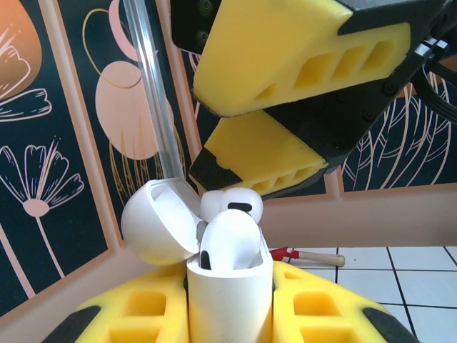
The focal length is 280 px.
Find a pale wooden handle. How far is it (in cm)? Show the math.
Location: (327, 259)
Edges: (299, 257), (344, 261)
Size in the image = √((344 − 299)² + (261 − 257)²) = 45 px
Actual size ≈ 8.9 cm
Distance = focal length × actual size / size in the image = 280 × 8.9 / 45 = 55.4 cm
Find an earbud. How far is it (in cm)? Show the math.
Location: (230, 241)
Edges: (201, 240), (260, 240)
Size in the image = 260 − 201 = 59 px
Actual size ≈ 1.6 cm
Distance = focal length × actual size / size in the image = 280 × 1.6 / 59 = 7.6 cm
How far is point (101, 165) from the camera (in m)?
0.609
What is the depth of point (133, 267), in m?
0.656
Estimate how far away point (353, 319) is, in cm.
6.1
